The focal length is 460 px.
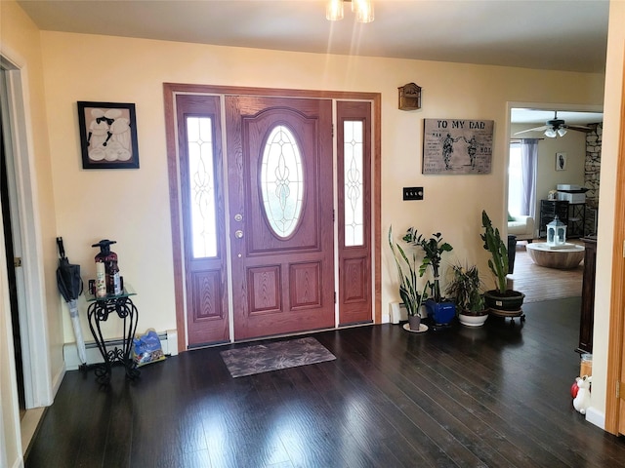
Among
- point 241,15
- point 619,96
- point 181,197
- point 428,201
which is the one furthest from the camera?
point 428,201

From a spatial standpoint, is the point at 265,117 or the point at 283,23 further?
the point at 265,117

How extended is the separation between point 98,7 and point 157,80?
73 centimetres

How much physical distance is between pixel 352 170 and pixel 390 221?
1.98 feet

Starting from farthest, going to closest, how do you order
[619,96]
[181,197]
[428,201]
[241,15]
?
1. [428,201]
2. [181,197]
3. [241,15]
4. [619,96]

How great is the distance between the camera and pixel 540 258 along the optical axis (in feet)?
22.9

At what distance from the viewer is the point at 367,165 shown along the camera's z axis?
4.16m

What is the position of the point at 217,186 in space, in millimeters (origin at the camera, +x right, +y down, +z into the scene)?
(-771, -383, 3707)

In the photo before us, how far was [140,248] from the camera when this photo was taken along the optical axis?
352cm

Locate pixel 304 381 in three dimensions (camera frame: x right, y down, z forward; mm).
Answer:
(-56, 1005, 3111)

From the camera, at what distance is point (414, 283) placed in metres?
4.30

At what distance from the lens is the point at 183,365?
3.44 m

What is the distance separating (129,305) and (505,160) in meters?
3.77

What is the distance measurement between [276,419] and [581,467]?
1543 mm

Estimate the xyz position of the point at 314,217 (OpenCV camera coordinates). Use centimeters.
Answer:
(2, -14, 403)

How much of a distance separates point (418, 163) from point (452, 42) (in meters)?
1.10

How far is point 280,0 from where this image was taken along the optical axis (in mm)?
2713

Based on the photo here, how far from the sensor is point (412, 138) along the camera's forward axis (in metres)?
4.27

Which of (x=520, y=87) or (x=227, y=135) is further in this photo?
(x=520, y=87)

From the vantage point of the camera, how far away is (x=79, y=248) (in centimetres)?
338

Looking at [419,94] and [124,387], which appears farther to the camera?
[419,94]

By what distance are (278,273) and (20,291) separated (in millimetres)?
1906

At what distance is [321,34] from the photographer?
3.36 meters
